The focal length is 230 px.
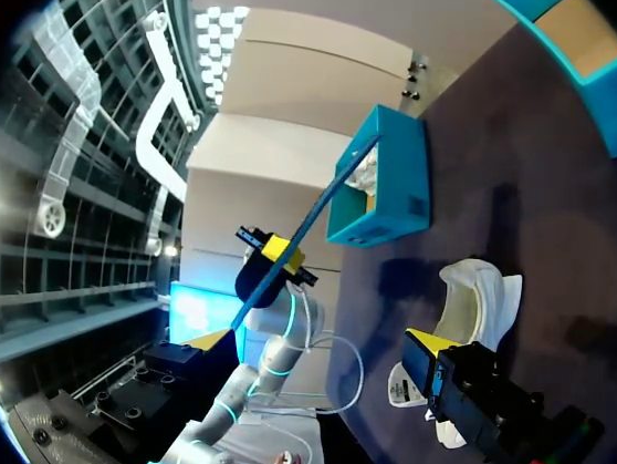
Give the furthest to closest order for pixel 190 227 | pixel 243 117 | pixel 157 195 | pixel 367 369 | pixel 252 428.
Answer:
pixel 157 195, pixel 243 117, pixel 190 227, pixel 252 428, pixel 367 369

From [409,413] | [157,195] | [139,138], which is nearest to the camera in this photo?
[409,413]

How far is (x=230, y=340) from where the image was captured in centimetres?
10.3

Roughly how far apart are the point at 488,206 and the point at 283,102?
2165 millimetres

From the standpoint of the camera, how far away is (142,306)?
14.612ft

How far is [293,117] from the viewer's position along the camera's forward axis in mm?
2100

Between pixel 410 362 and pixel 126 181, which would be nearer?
pixel 410 362

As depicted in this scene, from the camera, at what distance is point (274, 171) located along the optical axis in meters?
1.773

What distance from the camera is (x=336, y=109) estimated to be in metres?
2.080

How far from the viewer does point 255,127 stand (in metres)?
1.987

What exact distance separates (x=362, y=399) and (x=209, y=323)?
4.608 feet

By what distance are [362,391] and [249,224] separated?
61.14 inches

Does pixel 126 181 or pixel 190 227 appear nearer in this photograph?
pixel 190 227

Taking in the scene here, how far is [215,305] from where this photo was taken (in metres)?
1.620

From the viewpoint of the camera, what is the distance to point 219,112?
6.533 feet

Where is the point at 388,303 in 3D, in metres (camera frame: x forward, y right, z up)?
(0.574, 0.213, -0.190)

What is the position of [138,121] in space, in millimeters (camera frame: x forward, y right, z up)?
(3404, -3457, 2304)

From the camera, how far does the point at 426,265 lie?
45.1cm

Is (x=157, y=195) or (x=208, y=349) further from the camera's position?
(x=157, y=195)

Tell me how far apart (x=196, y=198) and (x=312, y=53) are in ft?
5.652

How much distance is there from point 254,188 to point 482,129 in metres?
1.636

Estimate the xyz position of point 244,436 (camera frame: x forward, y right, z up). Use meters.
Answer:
(0.584, -0.249, -0.740)

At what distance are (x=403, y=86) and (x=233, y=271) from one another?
2.493 meters
